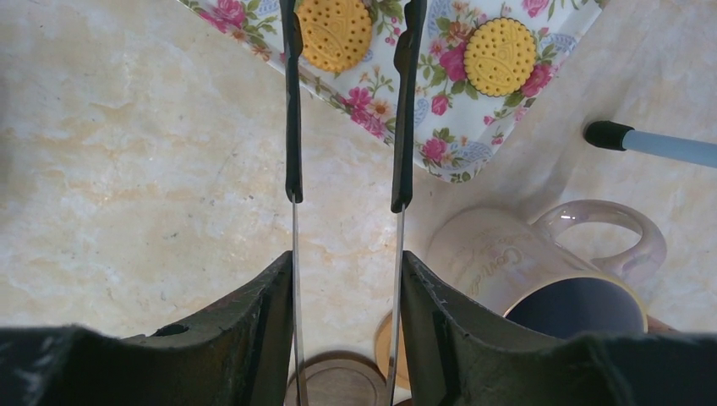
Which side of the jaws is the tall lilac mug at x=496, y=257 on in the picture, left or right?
Right
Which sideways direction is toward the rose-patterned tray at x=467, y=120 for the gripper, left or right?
Right
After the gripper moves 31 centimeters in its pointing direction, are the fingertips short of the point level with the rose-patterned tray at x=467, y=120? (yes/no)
No
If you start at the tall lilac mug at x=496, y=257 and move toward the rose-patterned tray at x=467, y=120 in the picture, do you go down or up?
Up
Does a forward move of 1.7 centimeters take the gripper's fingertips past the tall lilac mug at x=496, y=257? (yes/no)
No
